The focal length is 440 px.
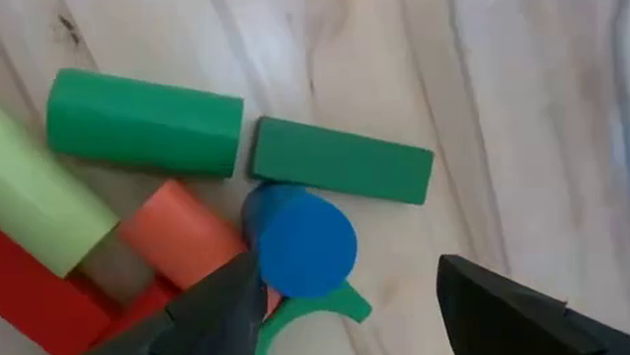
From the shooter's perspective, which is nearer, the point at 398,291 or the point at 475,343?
the point at 475,343

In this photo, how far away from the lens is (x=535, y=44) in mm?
210

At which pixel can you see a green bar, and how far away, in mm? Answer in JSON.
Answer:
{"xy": [341, 159], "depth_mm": 177}

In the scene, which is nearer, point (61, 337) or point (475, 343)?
point (475, 343)

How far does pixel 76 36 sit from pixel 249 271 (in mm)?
125

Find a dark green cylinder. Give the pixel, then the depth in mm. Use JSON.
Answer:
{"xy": [144, 121], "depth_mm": 144}

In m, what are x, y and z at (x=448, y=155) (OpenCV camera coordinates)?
(0.062, -0.010, 0.205)

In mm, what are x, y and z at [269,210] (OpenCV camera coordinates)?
(-14, 10, 134)

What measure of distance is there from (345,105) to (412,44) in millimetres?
41

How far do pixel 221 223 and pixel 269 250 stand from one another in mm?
40

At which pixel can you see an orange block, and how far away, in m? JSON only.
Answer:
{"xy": [182, 231], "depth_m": 0.151}

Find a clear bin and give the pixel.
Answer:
[589, 110]

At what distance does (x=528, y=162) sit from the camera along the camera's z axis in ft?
0.704

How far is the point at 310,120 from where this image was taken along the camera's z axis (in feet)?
0.616

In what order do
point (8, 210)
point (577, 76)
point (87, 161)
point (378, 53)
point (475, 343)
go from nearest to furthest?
point (475, 343), point (8, 210), point (87, 161), point (378, 53), point (577, 76)

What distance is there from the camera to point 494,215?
21.3 centimetres

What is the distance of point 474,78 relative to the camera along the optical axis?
20.4cm

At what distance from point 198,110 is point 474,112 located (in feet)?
0.415

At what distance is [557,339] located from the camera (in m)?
0.061

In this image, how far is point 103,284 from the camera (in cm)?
17.2

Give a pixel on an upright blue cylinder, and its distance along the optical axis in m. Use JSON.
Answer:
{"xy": [302, 240], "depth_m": 0.127}

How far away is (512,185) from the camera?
0.214 metres

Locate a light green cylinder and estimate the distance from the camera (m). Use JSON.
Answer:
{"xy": [14, 185], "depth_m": 0.139}
